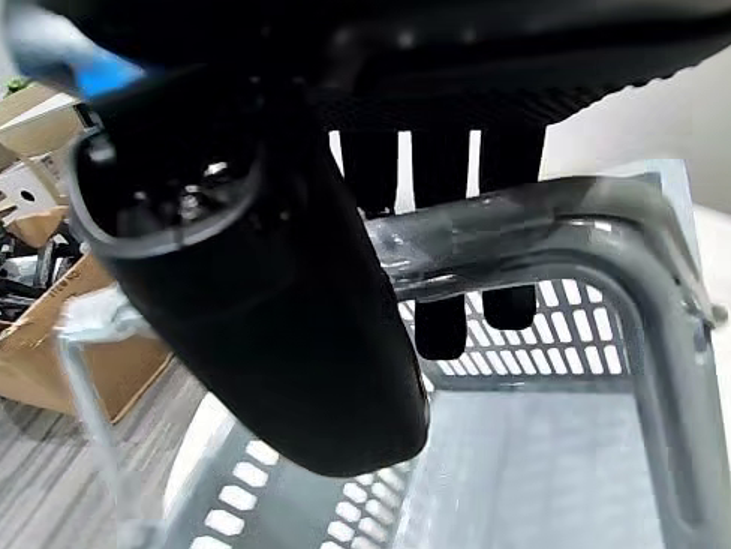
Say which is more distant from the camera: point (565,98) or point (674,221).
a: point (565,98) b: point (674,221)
b
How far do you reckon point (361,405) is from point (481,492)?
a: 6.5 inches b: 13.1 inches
b
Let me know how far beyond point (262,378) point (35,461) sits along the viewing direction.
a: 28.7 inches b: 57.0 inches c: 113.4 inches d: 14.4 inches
b
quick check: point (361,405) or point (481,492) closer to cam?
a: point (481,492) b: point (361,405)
b
